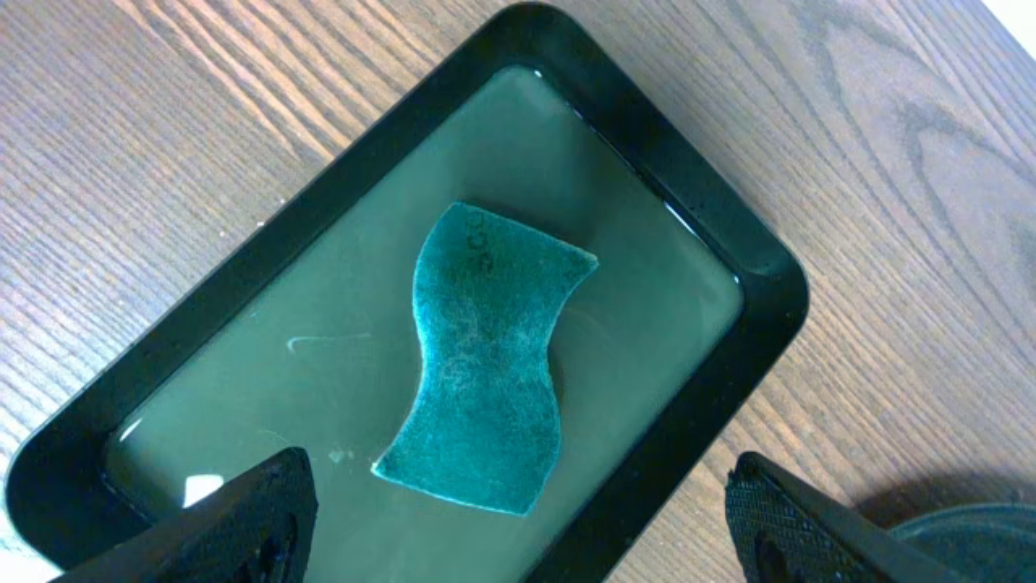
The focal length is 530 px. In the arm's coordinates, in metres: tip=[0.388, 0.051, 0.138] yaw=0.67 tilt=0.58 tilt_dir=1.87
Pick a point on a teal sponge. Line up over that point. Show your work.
Teal sponge: at (488, 360)
Going straight down, the gripper lands at: (450, 402)
Offset right in the picture: about 0.014 m
Offset up in the picture: about 0.016 m
Picture right, in the arm's axes = (cos(yaw), sin(yaw)) = (cos(0.67), sin(0.67)) = (0.784, 0.621)
Picture up, in the arm's axes = (-sin(yaw), cos(yaw)) = (-0.621, 0.784)
Move = offset right * picture right + offset up * picture up = 0.014 * (0.784, 0.621) + 0.016 * (-0.621, 0.784) = (0.001, 0.021) m
Target = tip + move = (0.388, 0.051) + (0.001, 0.021) = (0.389, 0.072) m
Distance to move = sqrt(0.001^2 + 0.021^2) = 0.021 m
Lined up before moving (within 0.02 m)? 0.021 >= 0.02, so no
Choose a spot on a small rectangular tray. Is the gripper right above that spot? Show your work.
Small rectangular tray: at (761, 282)
Going straight down, the gripper lands at: (450, 402)
Offset right in the picture: about 0.150 m
Offset up in the picture: about 0.054 m
Picture right, in the arm's axes = (cos(yaw), sin(yaw)) = (cos(0.67), sin(0.67)) = (0.784, 0.621)
Picture up, in the arm's axes = (-sin(yaw), cos(yaw)) = (-0.621, 0.784)
Move = offset right * picture right + offset up * picture up = 0.150 * (0.784, 0.621) + 0.054 * (-0.621, 0.784) = (0.084, 0.135) m
Target = tip + move = (0.388, 0.051) + (0.084, 0.135) = (0.472, 0.186) m
Distance to move = sqrt(0.084^2 + 0.135^2) = 0.159 m
Lined up (within 0.02 m)? 0.159 >= 0.02, so no
